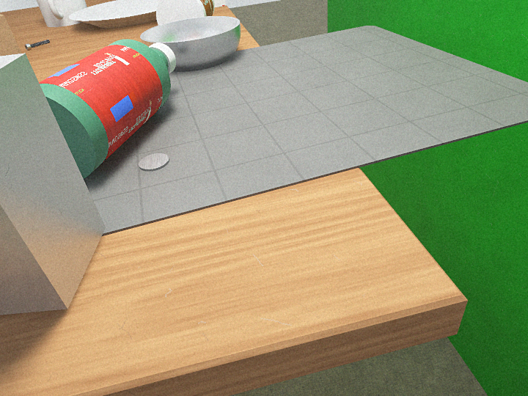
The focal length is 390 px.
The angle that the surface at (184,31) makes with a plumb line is 11 deg.
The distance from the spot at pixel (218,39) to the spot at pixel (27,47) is 387 mm.
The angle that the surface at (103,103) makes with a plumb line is 25 deg.
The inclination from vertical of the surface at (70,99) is 50 deg.
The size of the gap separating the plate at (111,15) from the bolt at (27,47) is 62 mm.
